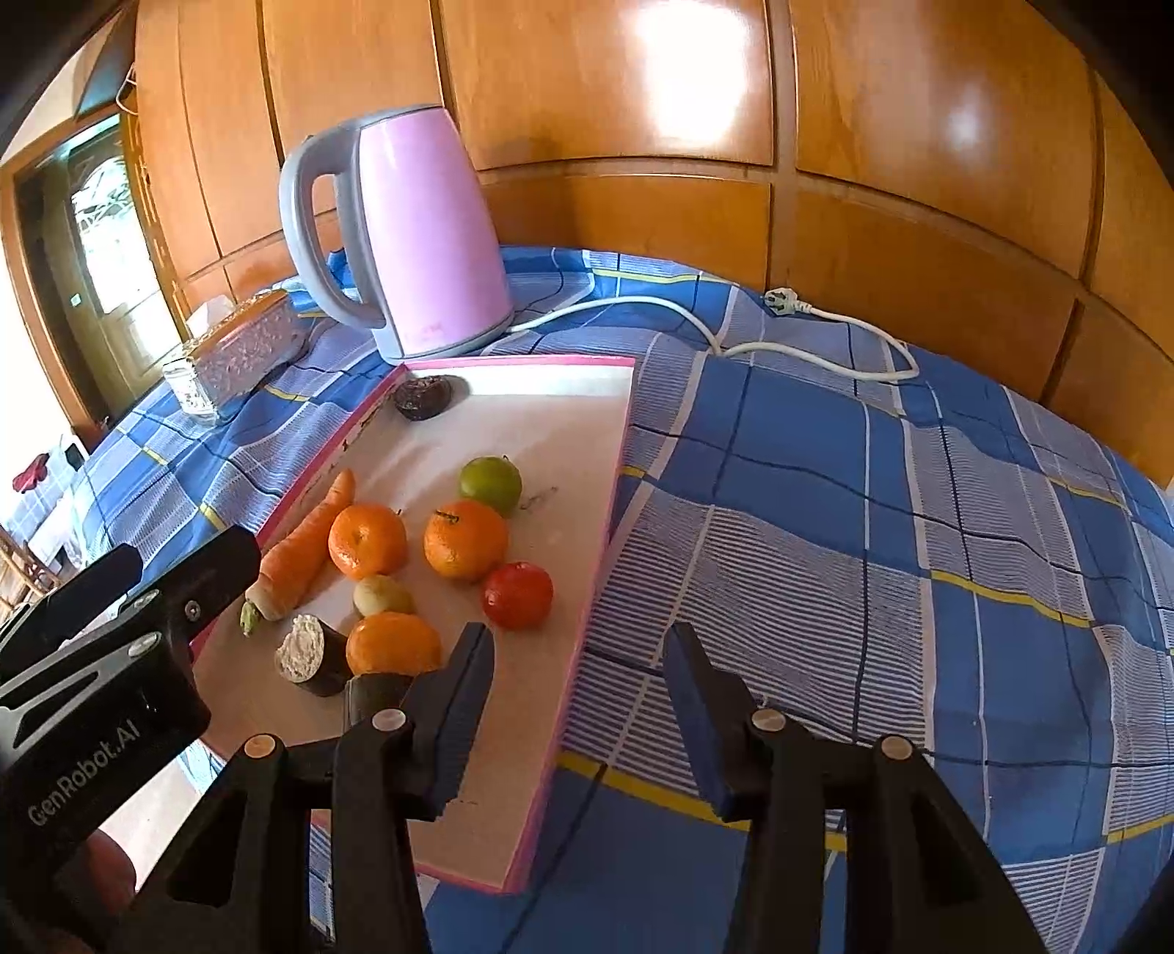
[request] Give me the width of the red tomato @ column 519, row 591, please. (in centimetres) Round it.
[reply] 3 centimetres
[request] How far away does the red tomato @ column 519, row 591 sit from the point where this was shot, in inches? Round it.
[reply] 7 inches
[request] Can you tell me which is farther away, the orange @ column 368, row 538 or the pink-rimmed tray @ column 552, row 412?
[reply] the pink-rimmed tray
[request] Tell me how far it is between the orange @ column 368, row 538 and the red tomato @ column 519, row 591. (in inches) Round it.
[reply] 3 inches
